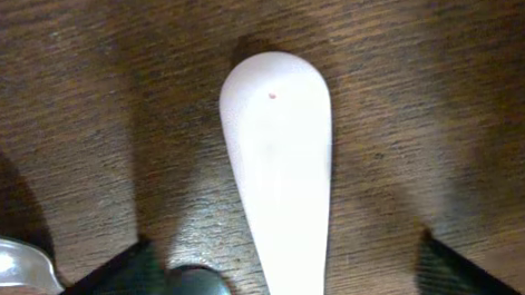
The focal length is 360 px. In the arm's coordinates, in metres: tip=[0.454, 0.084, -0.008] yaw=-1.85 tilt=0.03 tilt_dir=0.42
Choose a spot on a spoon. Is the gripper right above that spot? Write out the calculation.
Spoon: pixel (274, 99)
Going straight down, the gripper lands at: (286, 258)
Error right in the image ≈ -0.003 m
Error up in the image ≈ 0.045 m
Image right, in the arm's axes = (cos(yaw), sin(yaw)) = (cos(-1.85), sin(-1.85)) = (-0.276, -0.961)
Image up, in the arm's axes = (-sin(yaw), cos(yaw)) = (0.961, -0.276)
Move = error right × image right + error up × image up = -0.003 × (-0.276, -0.961) + 0.045 × (0.961, -0.276) = (0.044, -0.010) m
Goal = tip + move = (0.454, 0.084) + (0.044, -0.010) = (0.498, 0.074) m
Distance to move = √(0.044² + (-0.010)²) = 0.045 m
Lined up (within 0.02 m)? 0.045 ≥ 0.02, so no
